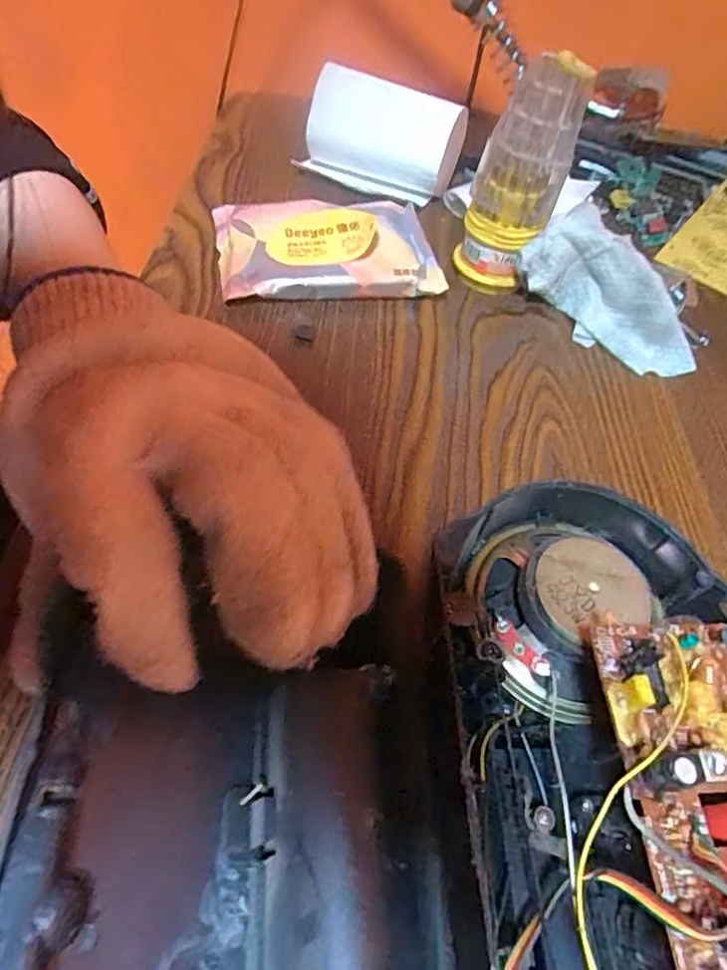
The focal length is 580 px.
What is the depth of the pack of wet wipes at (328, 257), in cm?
38.0
